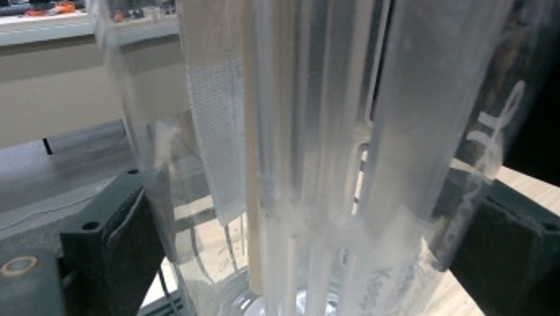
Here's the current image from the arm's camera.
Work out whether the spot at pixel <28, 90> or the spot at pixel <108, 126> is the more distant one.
The spot at pixel <108, 126>.

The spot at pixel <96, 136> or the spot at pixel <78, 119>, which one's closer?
The spot at pixel <78, 119>.

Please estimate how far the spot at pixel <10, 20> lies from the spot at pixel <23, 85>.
Around 0.7 ft.

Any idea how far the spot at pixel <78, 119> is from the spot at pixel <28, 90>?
Around 0.7 ft.

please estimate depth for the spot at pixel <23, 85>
Around 4.1 ft.

